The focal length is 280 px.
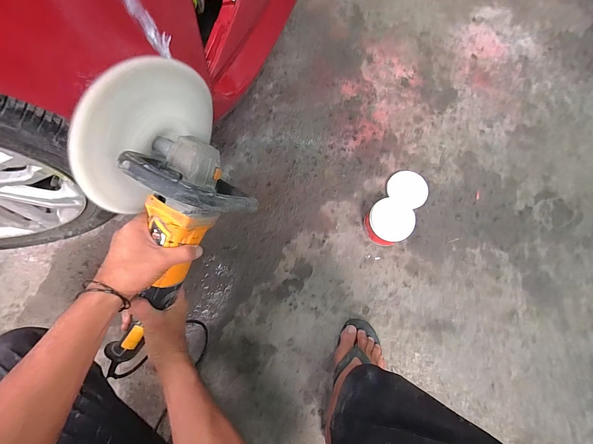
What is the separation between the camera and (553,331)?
686 millimetres

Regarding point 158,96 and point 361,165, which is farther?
point 361,165

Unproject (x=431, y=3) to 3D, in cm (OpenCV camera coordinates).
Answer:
(47.1, -76.2, 96.9)

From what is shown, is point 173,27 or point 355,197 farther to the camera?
point 355,197

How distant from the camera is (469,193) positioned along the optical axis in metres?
0.788

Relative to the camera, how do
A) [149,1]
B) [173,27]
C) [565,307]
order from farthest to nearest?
[565,307]
[173,27]
[149,1]

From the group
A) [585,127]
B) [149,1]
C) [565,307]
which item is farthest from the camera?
[585,127]

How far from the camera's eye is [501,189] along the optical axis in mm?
792

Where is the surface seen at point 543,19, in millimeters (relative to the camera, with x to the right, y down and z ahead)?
(865, -712, 976)

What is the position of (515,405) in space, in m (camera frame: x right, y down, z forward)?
(0.483, 0.405, 0.615)

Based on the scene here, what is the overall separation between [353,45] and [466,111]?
42.1 cm

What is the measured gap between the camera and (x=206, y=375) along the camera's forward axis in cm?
65.1

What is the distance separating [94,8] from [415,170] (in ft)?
2.468

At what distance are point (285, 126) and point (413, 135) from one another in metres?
0.383

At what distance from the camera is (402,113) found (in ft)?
2.786

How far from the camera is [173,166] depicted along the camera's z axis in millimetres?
392

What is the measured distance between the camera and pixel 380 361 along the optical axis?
24.43 inches

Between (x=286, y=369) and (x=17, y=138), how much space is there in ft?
2.132

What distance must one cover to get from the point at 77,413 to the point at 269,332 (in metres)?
0.381

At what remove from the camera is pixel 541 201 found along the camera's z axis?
78.8 centimetres

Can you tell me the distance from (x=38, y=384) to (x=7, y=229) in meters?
0.590

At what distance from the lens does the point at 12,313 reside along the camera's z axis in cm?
69.7

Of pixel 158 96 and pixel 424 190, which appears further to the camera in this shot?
pixel 424 190
